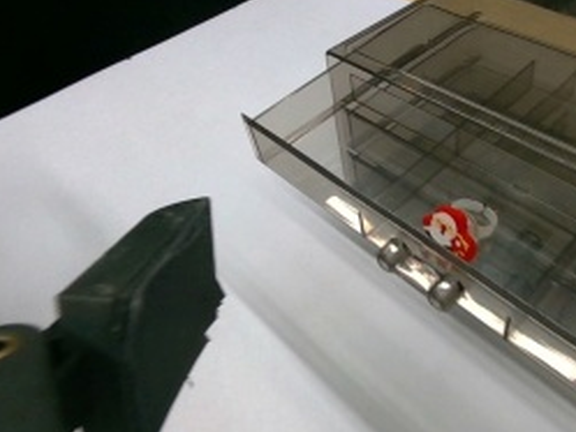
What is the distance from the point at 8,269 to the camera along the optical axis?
345mm

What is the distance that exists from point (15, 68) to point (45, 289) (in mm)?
527

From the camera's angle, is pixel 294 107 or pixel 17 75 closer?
pixel 294 107

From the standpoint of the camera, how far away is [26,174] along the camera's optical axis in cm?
40.8

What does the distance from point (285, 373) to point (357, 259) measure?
7.6 cm

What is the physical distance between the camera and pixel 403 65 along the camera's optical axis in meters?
0.28

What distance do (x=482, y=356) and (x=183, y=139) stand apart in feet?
0.88

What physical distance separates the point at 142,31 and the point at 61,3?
12.9 centimetres

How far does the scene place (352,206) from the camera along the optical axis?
20.2cm

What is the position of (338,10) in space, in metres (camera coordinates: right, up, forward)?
(0.052, 0.207, 0.495)

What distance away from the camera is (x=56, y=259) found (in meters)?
0.34

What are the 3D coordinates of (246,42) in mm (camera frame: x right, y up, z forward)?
(-38, 166, 484)

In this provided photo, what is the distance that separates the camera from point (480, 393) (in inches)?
8.97

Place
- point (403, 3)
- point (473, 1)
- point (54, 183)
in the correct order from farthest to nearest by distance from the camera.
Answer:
point (403, 3)
point (54, 183)
point (473, 1)

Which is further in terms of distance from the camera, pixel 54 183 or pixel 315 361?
pixel 54 183

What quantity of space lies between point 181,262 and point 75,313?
1.6cm

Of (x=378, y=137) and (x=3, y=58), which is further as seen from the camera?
(x=3, y=58)

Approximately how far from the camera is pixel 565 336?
0.14m

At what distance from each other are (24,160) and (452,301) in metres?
0.37

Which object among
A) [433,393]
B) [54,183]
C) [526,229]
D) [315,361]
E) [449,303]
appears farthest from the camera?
[54,183]

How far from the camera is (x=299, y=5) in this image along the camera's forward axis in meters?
0.52

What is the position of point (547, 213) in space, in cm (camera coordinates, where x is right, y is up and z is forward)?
(11.1, 0.1, 20.3)

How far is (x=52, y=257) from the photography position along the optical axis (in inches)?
13.54
